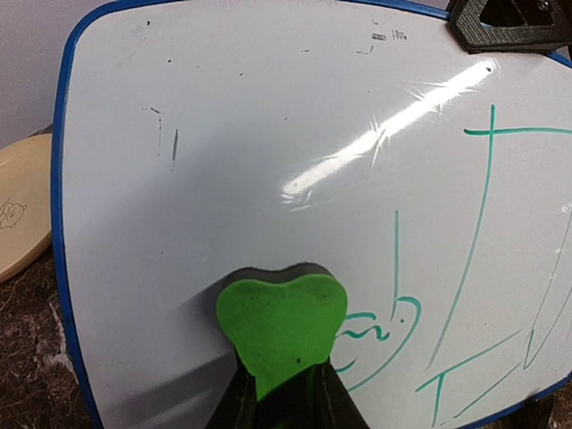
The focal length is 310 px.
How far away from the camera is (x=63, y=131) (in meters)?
0.097

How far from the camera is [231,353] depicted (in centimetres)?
10.6

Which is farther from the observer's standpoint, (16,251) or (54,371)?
(16,251)

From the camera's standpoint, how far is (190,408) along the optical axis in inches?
4.19

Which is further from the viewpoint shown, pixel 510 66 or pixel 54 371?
pixel 54 371

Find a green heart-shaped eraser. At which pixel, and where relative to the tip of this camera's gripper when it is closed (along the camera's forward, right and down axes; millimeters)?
(281, 326), offset (-6, -1, -21)

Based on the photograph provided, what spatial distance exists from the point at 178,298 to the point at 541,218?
169mm

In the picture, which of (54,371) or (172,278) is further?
(54,371)

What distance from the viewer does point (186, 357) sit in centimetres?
10.5

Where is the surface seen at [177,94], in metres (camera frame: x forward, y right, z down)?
(0.101, -0.036, -0.044)

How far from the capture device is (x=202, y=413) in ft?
0.351

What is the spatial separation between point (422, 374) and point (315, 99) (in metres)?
0.121

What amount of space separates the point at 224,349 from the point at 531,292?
0.148 meters

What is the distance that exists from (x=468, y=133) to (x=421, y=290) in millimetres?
68

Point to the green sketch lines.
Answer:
(476, 232)

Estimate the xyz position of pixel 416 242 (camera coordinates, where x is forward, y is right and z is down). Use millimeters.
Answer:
(108, 52, 10)

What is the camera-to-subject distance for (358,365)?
109 mm

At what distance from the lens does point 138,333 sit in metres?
0.104

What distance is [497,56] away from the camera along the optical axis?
0.107 meters
